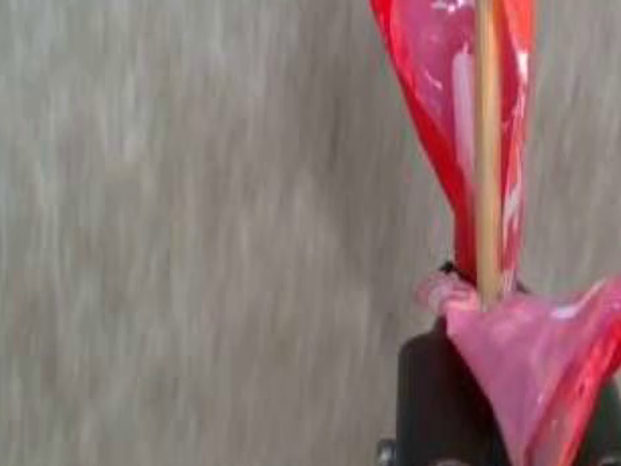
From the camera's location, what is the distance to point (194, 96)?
220mm

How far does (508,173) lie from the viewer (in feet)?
0.453

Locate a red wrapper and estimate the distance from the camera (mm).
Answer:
[449, 41], 143 mm

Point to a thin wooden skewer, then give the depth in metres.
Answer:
(485, 107), 0.137 metres

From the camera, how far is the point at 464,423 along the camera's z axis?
11.3 centimetres

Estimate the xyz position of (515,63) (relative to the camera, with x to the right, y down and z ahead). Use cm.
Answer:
(4.3, -2.7, 13.7)

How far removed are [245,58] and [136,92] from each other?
0.035m

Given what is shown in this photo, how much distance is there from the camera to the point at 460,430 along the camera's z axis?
0.363 ft

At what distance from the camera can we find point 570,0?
21.3 centimetres

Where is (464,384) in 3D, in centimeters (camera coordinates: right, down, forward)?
(2.9, 2.2, 12.1)

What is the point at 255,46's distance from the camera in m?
0.222

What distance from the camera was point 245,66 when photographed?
0.221 m

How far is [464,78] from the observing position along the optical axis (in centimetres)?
14.2
